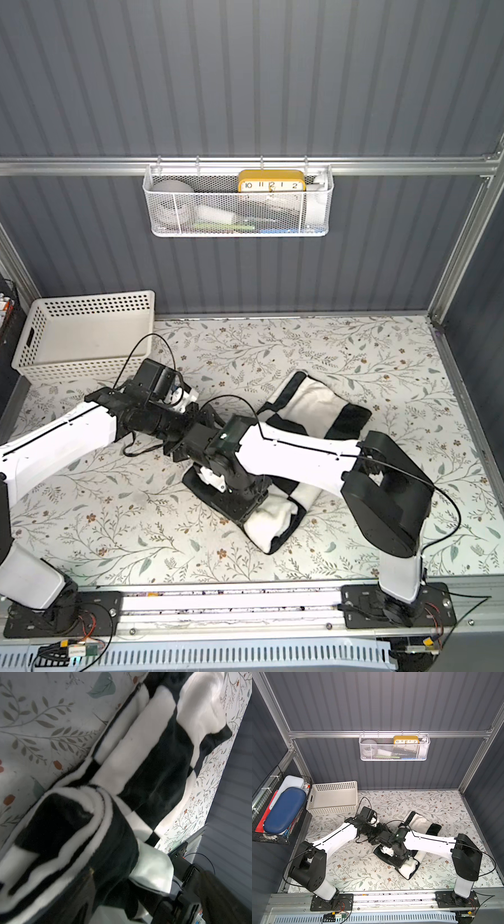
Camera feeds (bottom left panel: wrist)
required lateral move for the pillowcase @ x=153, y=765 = right
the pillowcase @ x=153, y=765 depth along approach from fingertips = 127 millimetres
